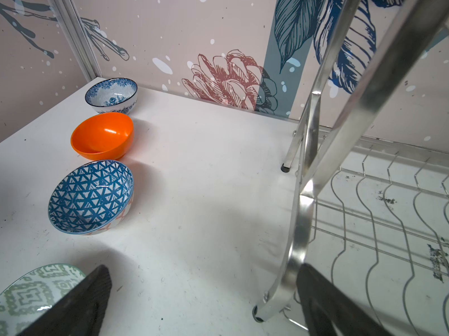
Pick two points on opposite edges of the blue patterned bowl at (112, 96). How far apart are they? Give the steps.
Real span ≈ 12.7 cm
Edge pixels: (85, 95), (137, 96)
Apparent span = √((137 − 85)² + (96 − 95)²) = 52 px
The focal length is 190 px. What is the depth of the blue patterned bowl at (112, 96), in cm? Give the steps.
Depth = focal length × real span ÷ apparent span = 190 × 12.7 ÷ 52 = 46.4 cm
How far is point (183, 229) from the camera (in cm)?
29.6
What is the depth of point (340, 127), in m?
0.11
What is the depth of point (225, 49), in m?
0.45
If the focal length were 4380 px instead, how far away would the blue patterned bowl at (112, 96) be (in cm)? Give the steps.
Depth = focal length × real span ÷ apparent span = 4380 × 12.7 ÷ 52 = 1069.7 cm
